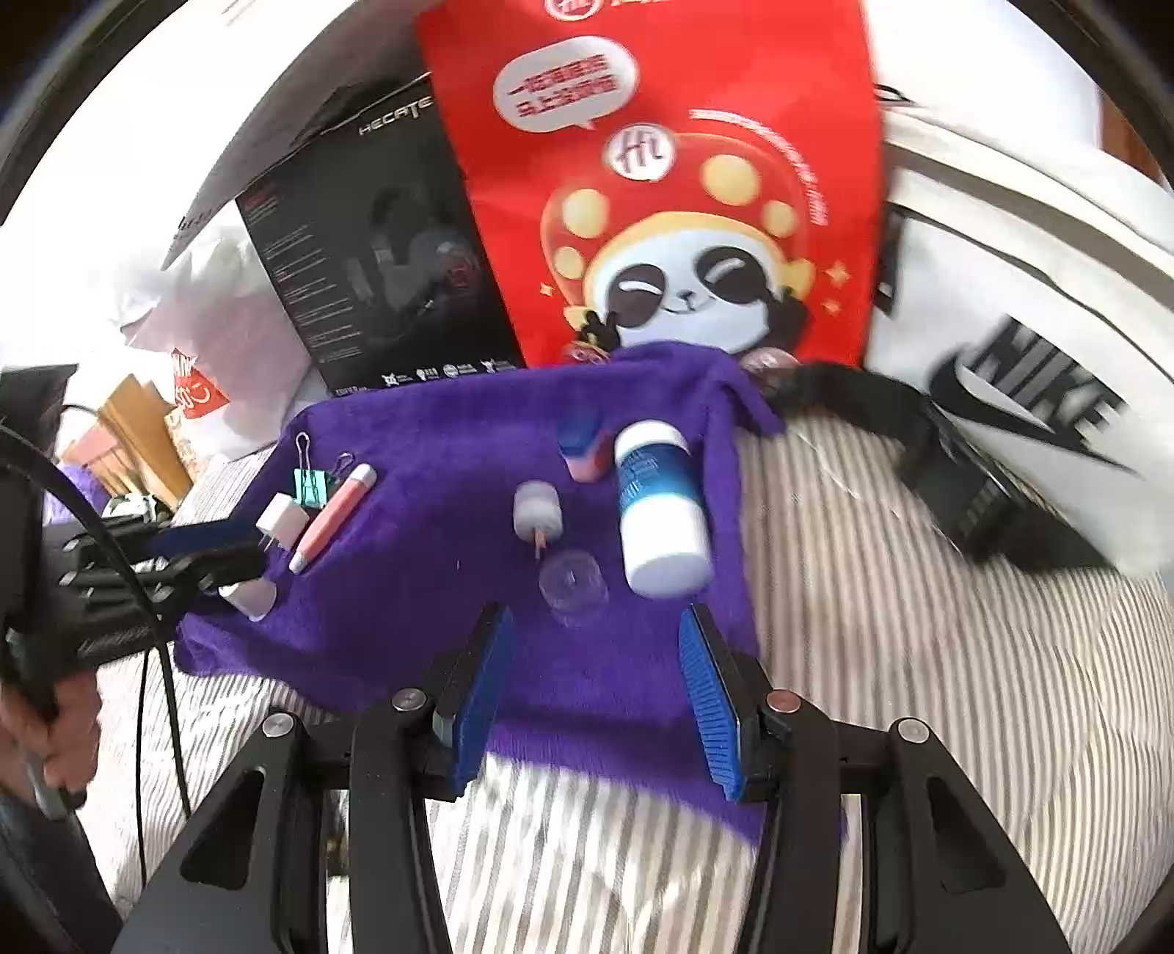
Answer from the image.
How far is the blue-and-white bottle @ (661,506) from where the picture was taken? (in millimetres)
I'd estimate 178 millimetres.
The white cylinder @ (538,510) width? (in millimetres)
Just about 24 millimetres.
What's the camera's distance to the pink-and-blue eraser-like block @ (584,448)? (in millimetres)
About 220 millimetres from the camera.
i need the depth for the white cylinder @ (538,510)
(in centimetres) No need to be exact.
The depth is 21 centimetres.
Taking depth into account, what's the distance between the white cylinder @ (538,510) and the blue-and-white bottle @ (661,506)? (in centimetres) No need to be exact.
approx 6 centimetres
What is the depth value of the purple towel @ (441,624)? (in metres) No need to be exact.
Somewhere near 0.20 metres.
